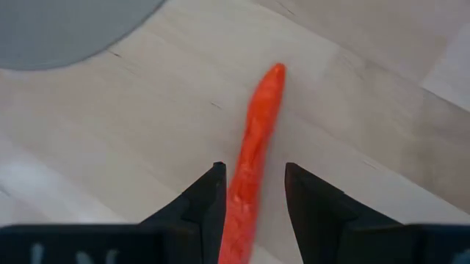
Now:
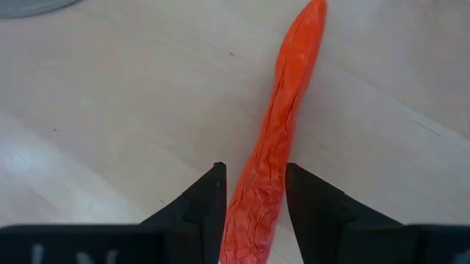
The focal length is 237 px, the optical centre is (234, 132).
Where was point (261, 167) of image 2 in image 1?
[235, 198]
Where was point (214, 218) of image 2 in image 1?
on the gripper
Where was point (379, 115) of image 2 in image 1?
[329, 156]
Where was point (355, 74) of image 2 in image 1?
[308, 123]
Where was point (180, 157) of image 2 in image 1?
[169, 186]
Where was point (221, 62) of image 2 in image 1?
[202, 110]
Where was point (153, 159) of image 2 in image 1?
[146, 187]
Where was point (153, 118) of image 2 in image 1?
[146, 153]
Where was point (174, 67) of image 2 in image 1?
[164, 112]
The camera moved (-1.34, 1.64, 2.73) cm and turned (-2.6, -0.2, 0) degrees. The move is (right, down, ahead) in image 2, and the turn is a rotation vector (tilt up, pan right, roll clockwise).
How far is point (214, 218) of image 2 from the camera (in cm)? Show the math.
Match in image 1: it moves with the camera, so can't triangulate
Depth by eye ≈ 6.9 cm
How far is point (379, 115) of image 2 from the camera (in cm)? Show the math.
Match in image 1: (329, 156)
Lens distortion: small
With the camera's turn undone = (329, 156) rotated by (2.6, 0.2, 0) degrees = (330, 145)
Disparity in x = 330 − 379 = -49 px
Pixels from centre = 330 − 234 = 96 px
Depth = (focal length × move right − pixels from centre × move ahead) / disparity = (237 × (-1.34) − 96 × 2.73) / (-49) = (-317.58 − 262.08) / (-49) = -579.66 / (-49) = 11.8 cm
